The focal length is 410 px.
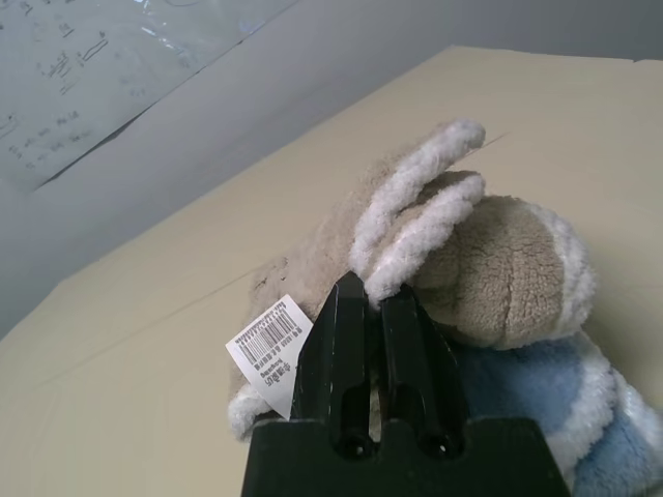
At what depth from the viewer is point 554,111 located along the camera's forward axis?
451 mm

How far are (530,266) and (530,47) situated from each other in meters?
1.07

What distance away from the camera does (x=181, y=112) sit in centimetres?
101.7

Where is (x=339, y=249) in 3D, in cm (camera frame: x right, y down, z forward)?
(0.4, -0.1, 13.0)

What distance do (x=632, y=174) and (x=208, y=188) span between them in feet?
3.31

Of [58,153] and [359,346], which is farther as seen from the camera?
[58,153]

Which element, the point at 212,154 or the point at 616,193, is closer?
the point at 616,193

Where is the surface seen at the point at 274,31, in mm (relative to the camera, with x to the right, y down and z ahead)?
(-120, -507, 926)

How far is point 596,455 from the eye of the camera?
5.29 inches

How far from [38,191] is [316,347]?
4.304 ft

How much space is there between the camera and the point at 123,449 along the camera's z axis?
318 millimetres

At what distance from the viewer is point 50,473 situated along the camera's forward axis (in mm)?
343

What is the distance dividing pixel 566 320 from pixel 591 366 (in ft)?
0.12

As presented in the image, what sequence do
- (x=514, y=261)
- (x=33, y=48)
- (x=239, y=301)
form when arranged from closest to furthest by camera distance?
(x=514, y=261) → (x=239, y=301) → (x=33, y=48)

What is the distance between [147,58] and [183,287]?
0.66 metres

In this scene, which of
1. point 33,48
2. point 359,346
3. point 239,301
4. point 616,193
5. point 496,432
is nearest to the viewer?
point 496,432

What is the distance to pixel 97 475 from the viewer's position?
306mm

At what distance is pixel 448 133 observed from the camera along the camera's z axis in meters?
0.12

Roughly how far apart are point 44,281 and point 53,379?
0.92 m

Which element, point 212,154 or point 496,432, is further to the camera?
point 212,154

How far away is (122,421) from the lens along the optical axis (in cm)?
35.5

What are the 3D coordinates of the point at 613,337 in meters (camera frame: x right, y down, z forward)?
(0.137, 0.040, 0.193)

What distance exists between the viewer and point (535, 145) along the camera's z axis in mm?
404
